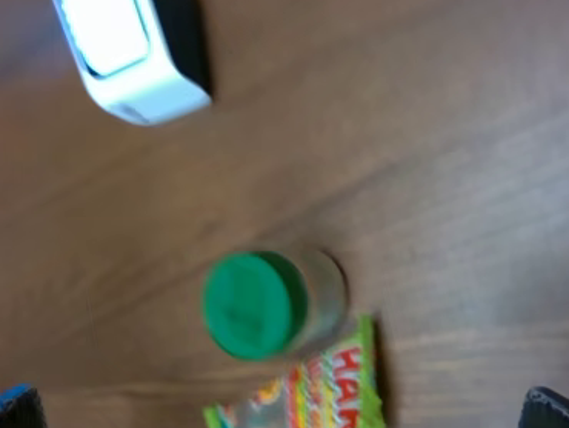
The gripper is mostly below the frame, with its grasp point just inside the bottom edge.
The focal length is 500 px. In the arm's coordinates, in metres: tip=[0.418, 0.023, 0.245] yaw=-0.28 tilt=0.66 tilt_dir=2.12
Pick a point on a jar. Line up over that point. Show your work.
Jar: at (274, 288)
Spot straight below the gripper: (480, 286)
Error right in the picture ≈ -0.101 m
Error up in the picture ≈ 0.001 m
Picture right, in the arm's axes = (cos(yaw), sin(yaw)) = (cos(-0.28), sin(-0.28)) = (0.961, -0.276)
Picture up, in the arm's axes = (-sin(yaw), cos(yaw)) = (0.276, 0.961)
Move = error right · picture right + error up · picture up = -0.101 · (0.961, -0.276) + 0.001 · (0.276, 0.961) = (-0.097, 0.029) m
New position = tip + move = (0.418, 0.023) + (-0.097, 0.029) = (0.321, 0.052) m
Distance to move = √((-0.097)² + 0.029²) = 0.101 m
Lined up already (within 0.02 m)? 0.101 ≥ 0.02, so no
